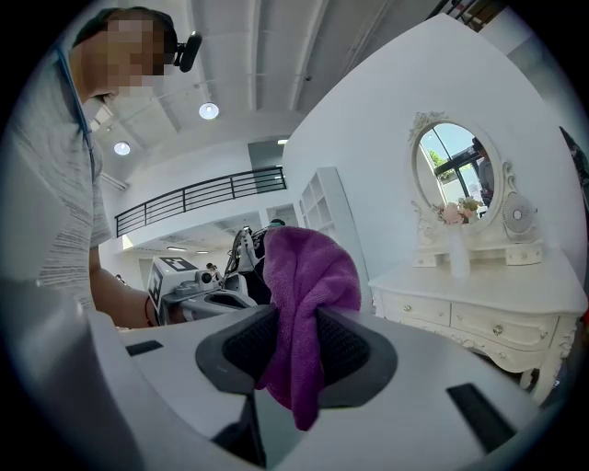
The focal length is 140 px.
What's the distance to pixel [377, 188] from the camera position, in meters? 1.03 metres.
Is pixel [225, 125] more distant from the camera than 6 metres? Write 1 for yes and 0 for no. 0
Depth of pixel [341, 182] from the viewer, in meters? 1.50 metres.
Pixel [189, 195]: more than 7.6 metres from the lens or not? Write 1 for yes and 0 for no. 0
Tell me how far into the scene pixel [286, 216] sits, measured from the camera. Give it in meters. 4.64 metres.
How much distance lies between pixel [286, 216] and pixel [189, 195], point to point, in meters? 3.09 metres.
